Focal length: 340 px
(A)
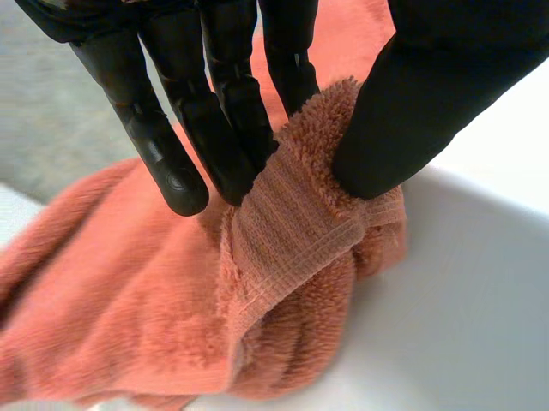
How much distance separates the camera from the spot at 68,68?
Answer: ~448mm
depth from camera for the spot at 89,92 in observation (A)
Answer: ~466mm
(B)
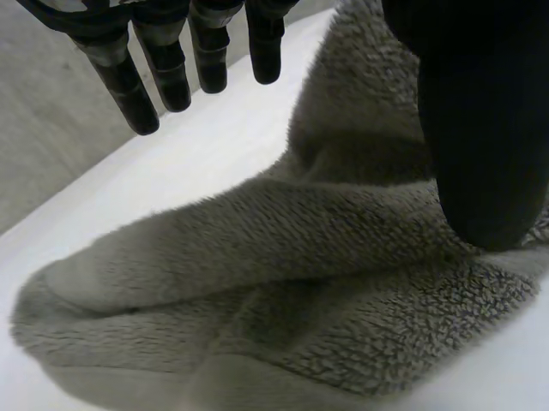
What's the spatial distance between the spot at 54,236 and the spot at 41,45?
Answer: ~346mm
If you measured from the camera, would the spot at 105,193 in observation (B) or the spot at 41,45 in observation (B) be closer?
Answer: The spot at 105,193 in observation (B)
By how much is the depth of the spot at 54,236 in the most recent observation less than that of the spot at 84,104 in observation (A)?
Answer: 85mm
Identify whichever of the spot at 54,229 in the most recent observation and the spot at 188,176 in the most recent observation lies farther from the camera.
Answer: The spot at 54,229 in the most recent observation
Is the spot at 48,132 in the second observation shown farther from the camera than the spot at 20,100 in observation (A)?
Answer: Yes
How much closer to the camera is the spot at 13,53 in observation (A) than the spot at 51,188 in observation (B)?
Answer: 137mm
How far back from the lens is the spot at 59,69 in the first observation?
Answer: ~445mm
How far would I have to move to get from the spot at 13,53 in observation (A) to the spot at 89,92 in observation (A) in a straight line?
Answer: ~91mm
